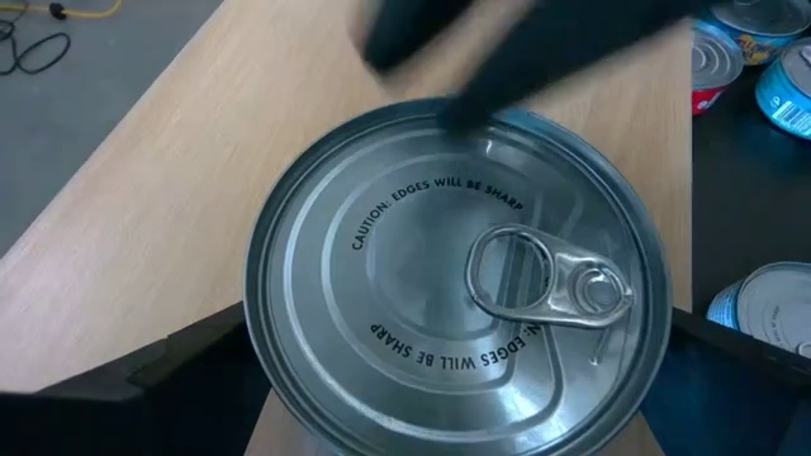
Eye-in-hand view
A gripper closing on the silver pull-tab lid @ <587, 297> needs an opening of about 0.016 m.
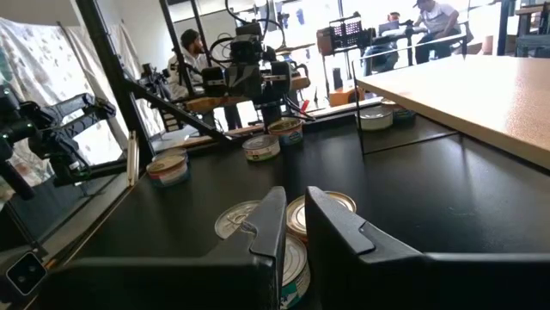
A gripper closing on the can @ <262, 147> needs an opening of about 0.082 m.
